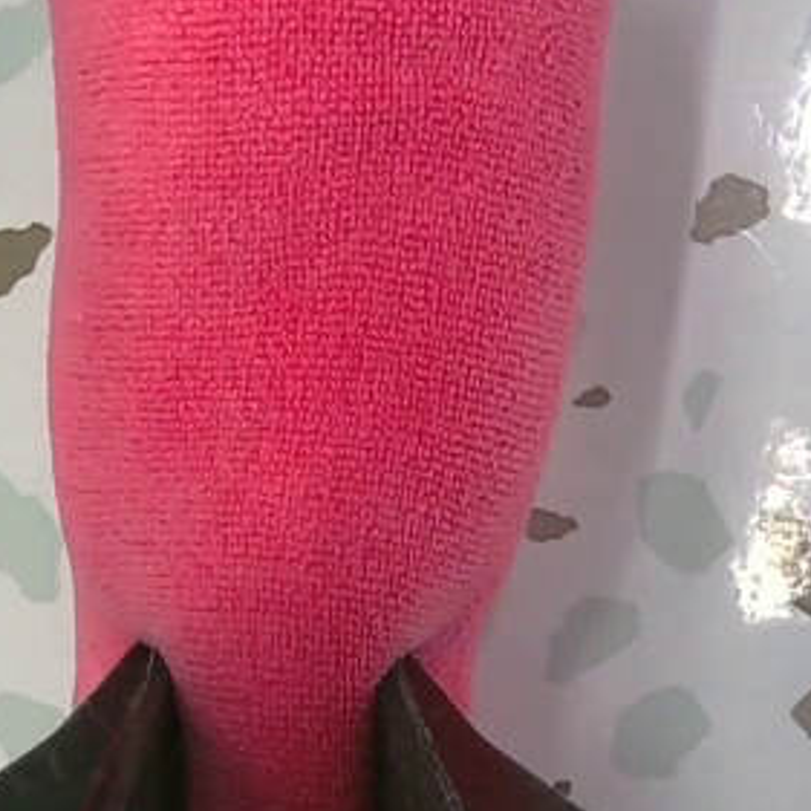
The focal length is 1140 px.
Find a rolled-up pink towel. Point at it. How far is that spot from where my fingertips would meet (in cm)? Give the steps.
Where the fingertips would meet: at (274, 674), depth ≈ 14.9 cm
Rolled-up pink towel: at (321, 261), depth ≈ 11.6 cm
Forward = object depth − fingertip depth = 11.6 − 14.9 = -3.3 cm
Right of the fingertips ≈ 0.5 cm
Down from the fingertips ≈ -4.6 cm
Straight-line distance = √(forward² + right² + down²) = √((-3.3)² + 0.5² + (-4.6)²) = 5.7 cm
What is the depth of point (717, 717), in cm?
16.7
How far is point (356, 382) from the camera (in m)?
0.118
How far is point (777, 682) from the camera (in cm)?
16.4
